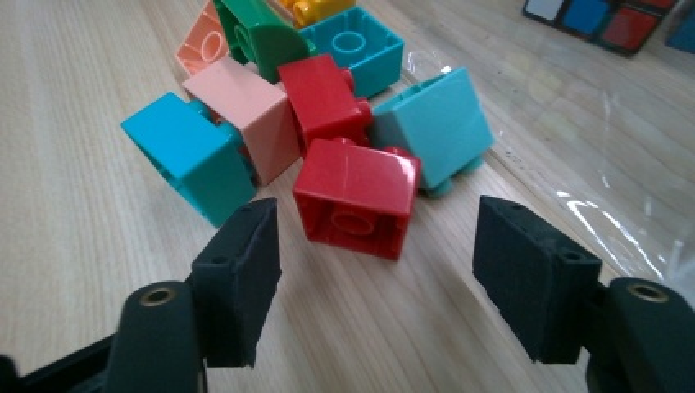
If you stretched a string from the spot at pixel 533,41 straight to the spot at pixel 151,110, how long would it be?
16.8 centimeters
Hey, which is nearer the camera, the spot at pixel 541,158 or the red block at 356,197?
the red block at 356,197
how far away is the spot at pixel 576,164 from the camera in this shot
13.3 centimeters
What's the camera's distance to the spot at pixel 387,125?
11.7 centimeters
